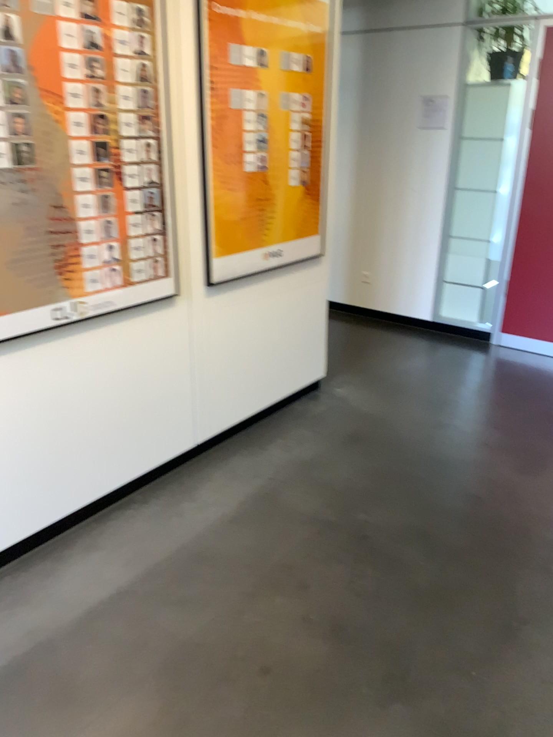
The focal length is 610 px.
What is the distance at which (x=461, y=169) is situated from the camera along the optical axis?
4.50m

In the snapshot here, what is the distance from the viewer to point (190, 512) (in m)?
2.59

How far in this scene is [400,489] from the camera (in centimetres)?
279

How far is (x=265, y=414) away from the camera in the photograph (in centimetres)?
343

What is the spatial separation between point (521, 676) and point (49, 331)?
1.88 meters

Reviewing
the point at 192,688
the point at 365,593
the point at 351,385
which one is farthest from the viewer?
the point at 351,385

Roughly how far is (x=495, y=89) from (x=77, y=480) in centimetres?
381

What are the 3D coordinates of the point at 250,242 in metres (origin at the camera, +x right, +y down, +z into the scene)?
(-0.12, -0.56, 2.89)

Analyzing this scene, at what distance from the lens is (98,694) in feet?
5.76

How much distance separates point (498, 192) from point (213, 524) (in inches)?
128

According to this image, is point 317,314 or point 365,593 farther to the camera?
point 317,314

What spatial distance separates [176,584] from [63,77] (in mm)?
1743

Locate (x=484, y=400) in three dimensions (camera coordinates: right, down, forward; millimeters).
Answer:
(1259, 240, 3705)

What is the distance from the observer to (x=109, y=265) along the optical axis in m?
2.27

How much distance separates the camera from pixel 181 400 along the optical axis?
110 inches

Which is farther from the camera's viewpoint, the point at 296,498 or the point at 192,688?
the point at 296,498

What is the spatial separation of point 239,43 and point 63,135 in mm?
957

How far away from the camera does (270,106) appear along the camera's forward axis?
2779 millimetres

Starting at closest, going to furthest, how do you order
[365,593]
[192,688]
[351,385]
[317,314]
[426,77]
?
[192,688] < [365,593] < [317,314] < [351,385] < [426,77]

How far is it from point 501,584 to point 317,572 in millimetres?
659

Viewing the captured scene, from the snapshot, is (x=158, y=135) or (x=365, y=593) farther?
(x=158, y=135)

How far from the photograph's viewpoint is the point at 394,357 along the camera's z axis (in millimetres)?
4375

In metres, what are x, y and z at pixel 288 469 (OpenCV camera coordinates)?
(0.06, 0.52, 2.94)
